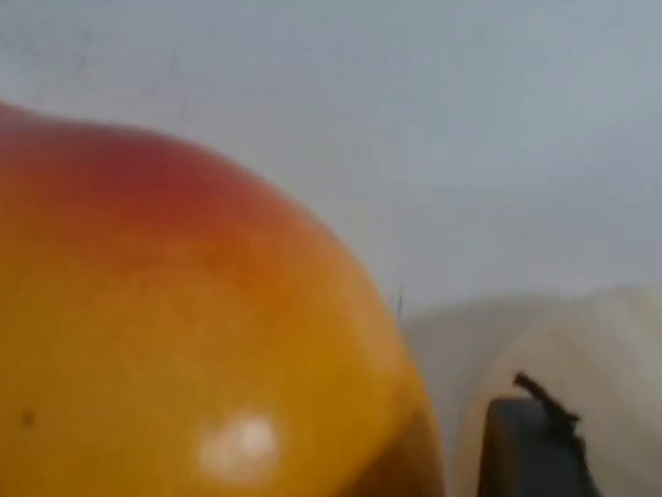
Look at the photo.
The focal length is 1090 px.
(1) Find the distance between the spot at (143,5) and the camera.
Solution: The depth of the spot at (143,5) is 162 mm.
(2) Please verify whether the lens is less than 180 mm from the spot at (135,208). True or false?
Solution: true
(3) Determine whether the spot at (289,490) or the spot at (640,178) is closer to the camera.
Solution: Of the spot at (289,490) and the spot at (640,178), the camera is closer to the spot at (289,490).
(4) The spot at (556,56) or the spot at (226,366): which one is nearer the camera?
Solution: In this photo, of the spot at (556,56) and the spot at (226,366), the one closer to the camera is the spot at (226,366).
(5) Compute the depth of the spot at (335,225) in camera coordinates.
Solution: From the lens, the spot at (335,225) is about 167 mm away.
